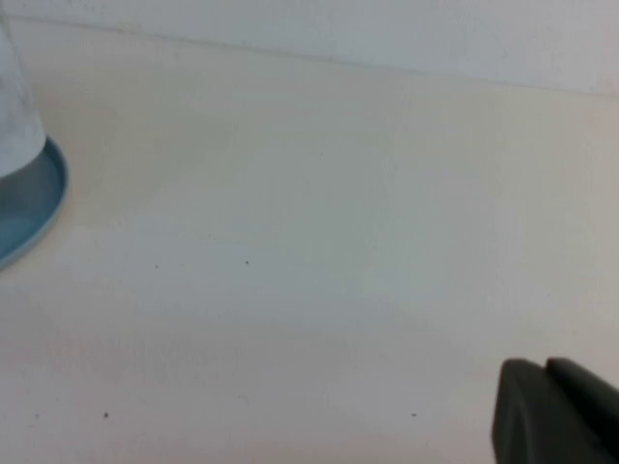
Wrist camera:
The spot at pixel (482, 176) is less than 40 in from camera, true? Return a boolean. True
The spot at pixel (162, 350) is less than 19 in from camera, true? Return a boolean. True
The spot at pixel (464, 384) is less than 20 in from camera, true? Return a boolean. True
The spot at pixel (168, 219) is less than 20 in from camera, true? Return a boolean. True
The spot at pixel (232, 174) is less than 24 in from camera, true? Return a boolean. True
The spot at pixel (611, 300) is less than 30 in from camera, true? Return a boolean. True
